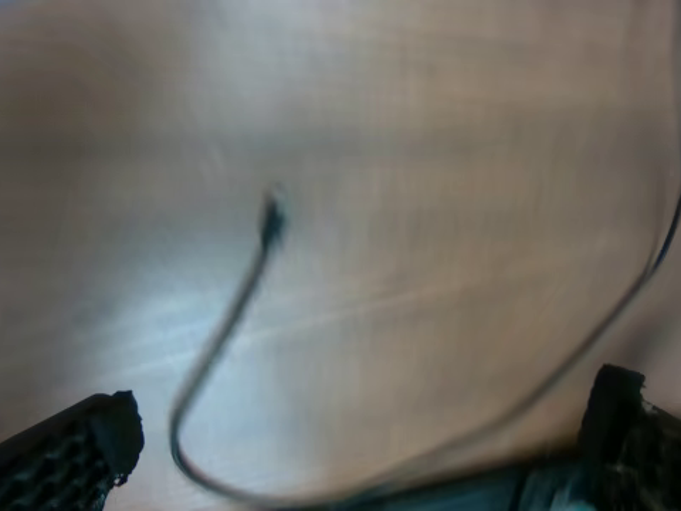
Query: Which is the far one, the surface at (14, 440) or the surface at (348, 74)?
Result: The surface at (348, 74).
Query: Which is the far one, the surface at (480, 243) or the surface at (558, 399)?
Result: The surface at (558, 399).
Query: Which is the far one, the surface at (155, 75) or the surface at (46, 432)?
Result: The surface at (155, 75).
